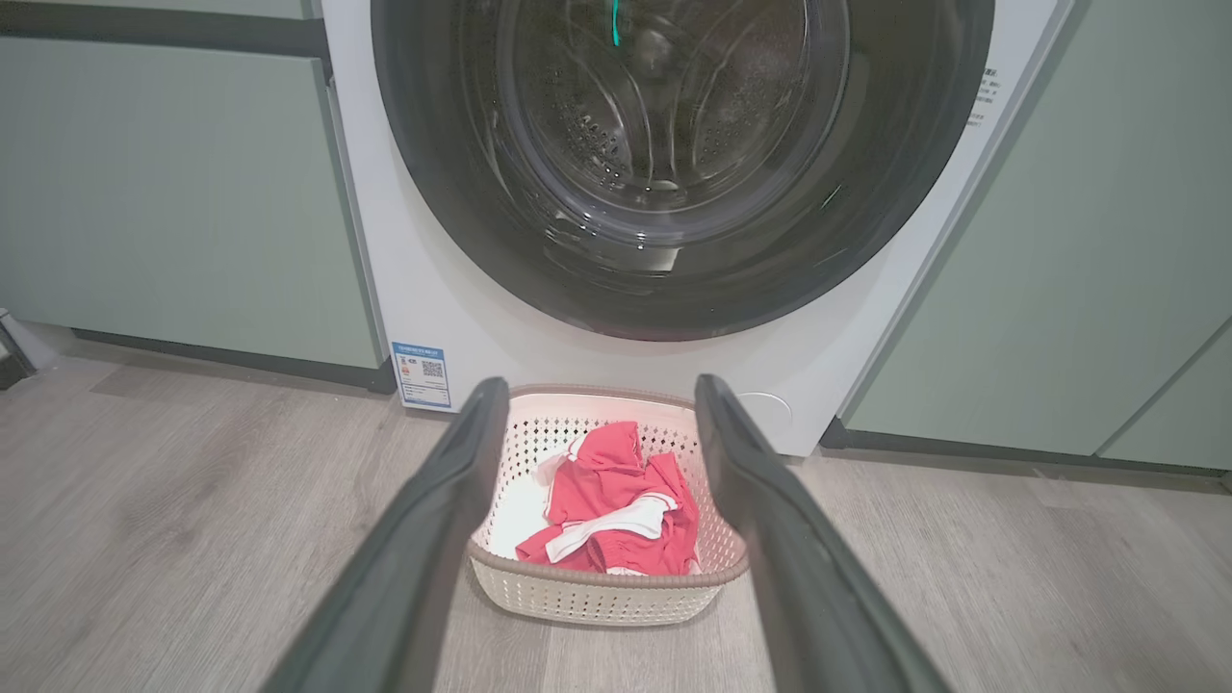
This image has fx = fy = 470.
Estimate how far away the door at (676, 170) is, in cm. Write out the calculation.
Physical size ~ 49.3 cm
Edges: (408, 170), (941, 170)
Size in pixels = 941 - 408 = 533 px
Distance = focal length * physical size / size in pixels = 470 * 49.3 / 533 = 43.5 cm
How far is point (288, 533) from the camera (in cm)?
57.4
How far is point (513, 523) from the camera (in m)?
0.609
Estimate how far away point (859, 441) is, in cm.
74.9
